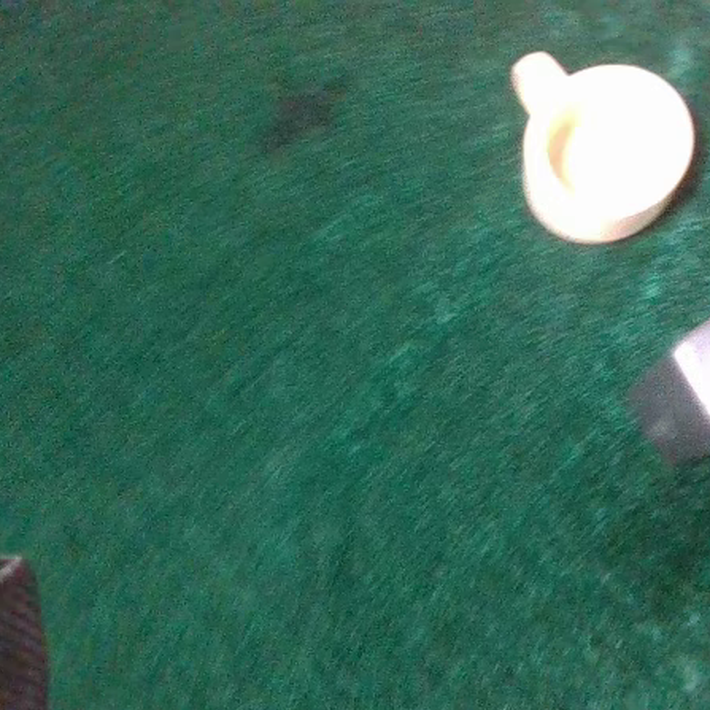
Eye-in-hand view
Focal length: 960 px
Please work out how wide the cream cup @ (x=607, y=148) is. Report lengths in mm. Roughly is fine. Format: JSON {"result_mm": 63}
